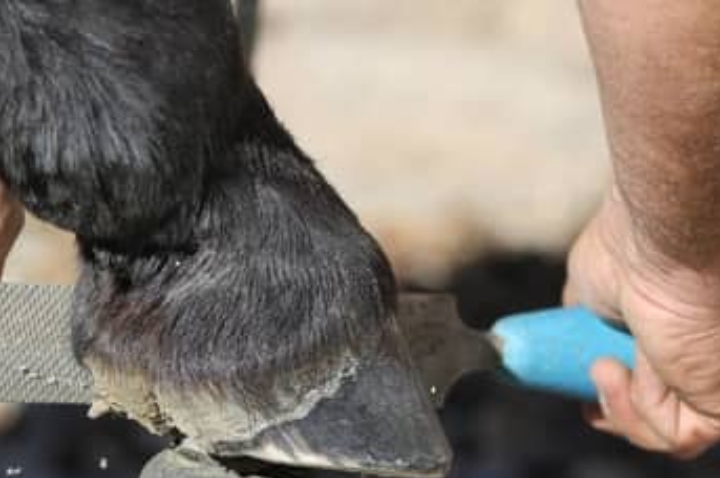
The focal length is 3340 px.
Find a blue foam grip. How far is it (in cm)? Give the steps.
Pixel: (559, 349)
Opposite edges: (500, 346), (634, 351)
Size in the image = √((634 − 500)² + (351 − 346)²) = 134 px
True size ≈ 6.5 cm
Distance from the camera = focal length × true size / size in the image = 3340 × 6.5 / 134 = 162.0 cm
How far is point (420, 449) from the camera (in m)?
1.393
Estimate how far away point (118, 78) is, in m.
1.379
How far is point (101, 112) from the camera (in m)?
1.381
